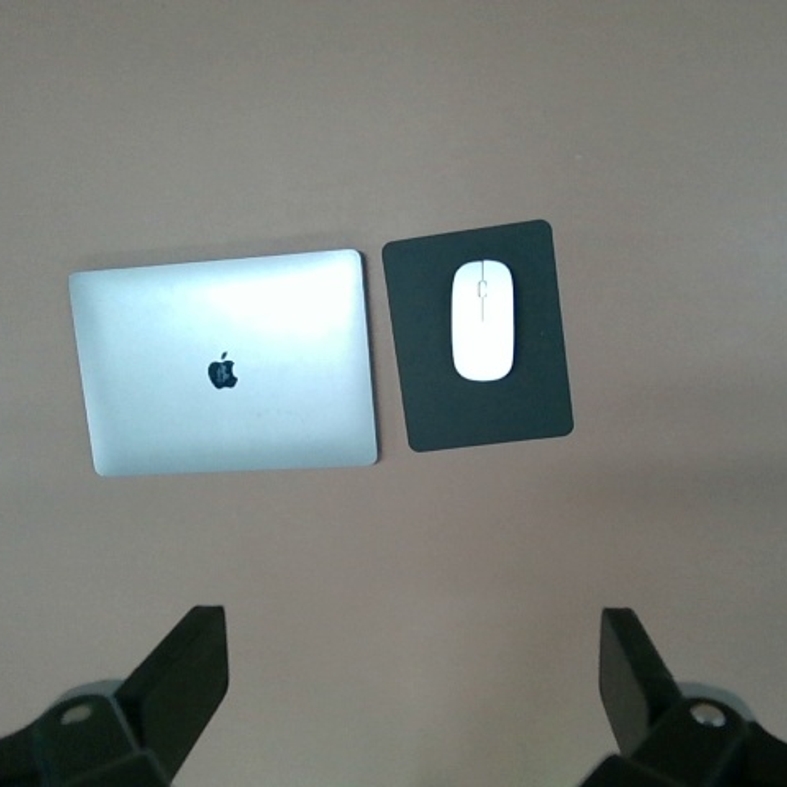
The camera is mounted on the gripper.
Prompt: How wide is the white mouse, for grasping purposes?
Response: 58 millimeters.

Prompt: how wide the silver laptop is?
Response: 209 millimeters.

